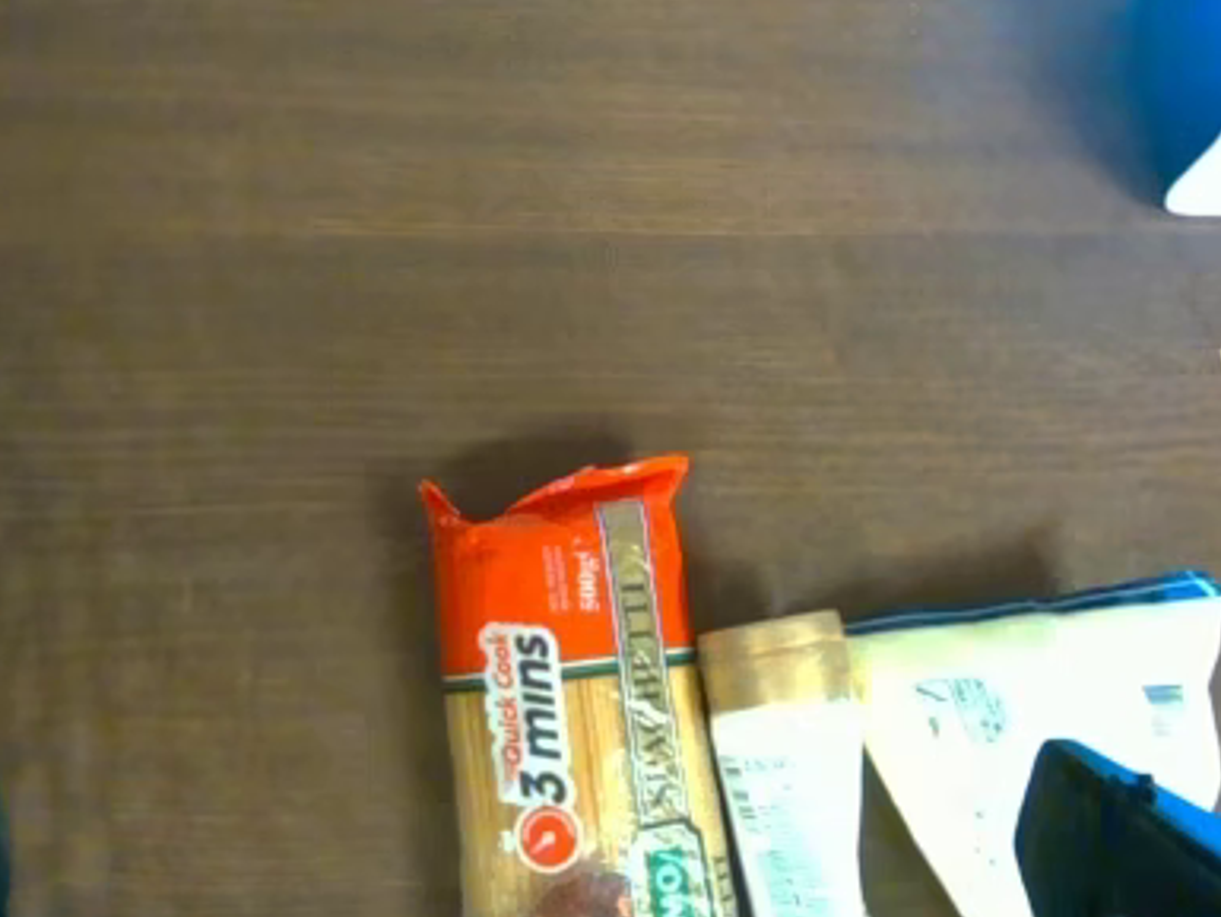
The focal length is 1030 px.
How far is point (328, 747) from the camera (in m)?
0.350
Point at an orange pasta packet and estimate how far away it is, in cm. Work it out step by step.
Position in the image: (597, 883)
Endpoints: (450, 754), (706, 730)
Size in pixels = sqrt((706 - 450)**2 + (754 - 730)**2) = 257 px
Real size ~ 8.2 cm
Depth = focal length * real size / size in pixels = 1030 * 8.2 / 257 = 32.9 cm
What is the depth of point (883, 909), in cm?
35.1
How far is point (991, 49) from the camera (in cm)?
44.2
